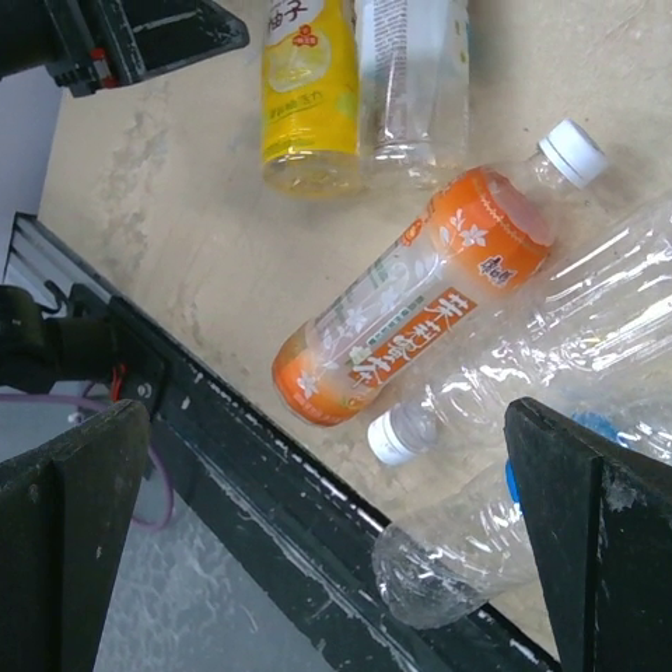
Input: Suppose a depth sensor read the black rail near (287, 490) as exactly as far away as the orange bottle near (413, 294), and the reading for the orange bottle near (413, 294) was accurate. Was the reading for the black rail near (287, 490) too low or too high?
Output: too low
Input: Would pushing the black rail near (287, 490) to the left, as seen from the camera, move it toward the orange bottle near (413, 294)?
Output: no
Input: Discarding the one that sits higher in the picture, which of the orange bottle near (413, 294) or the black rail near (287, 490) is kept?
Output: the black rail
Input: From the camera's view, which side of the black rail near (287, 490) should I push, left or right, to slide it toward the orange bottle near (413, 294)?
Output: left
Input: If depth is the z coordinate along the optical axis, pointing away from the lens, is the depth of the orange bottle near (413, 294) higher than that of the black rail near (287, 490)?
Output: no
